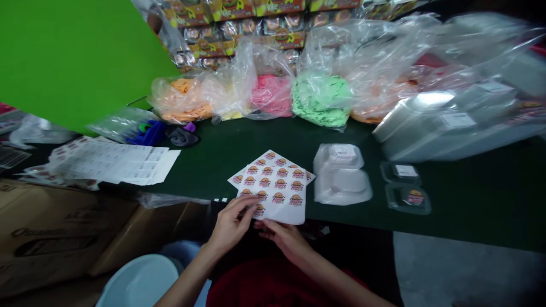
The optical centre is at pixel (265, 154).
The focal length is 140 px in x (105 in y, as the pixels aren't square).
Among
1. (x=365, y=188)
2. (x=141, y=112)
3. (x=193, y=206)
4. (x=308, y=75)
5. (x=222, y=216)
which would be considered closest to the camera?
(x=365, y=188)

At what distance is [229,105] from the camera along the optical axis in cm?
53.2

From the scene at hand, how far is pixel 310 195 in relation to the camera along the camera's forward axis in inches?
14.68

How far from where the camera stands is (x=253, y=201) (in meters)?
0.331

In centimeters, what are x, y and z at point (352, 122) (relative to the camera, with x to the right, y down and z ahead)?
(35.1, -17.3, 54.5)

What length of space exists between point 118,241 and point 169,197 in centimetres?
24.9

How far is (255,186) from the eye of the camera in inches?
16.02

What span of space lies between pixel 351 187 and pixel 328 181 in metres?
0.042

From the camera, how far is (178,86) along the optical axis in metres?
0.629

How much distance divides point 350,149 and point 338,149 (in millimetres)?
25

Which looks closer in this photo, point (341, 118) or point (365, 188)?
point (365, 188)

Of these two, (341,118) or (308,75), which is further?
(341,118)

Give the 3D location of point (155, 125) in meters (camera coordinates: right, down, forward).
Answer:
(-0.450, -0.159, 0.555)

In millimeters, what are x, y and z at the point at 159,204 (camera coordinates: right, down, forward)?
(-481, 297, 616)

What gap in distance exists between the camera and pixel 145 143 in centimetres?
54.5

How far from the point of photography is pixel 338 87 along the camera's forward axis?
459 mm

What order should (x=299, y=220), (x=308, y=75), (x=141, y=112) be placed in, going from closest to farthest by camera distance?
(x=299, y=220)
(x=308, y=75)
(x=141, y=112)

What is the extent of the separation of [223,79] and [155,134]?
1.490 ft

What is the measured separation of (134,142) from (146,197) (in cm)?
35.6

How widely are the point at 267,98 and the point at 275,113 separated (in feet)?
0.298

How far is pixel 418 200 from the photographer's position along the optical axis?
0.318 meters

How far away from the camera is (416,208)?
325 millimetres

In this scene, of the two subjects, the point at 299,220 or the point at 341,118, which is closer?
the point at 299,220
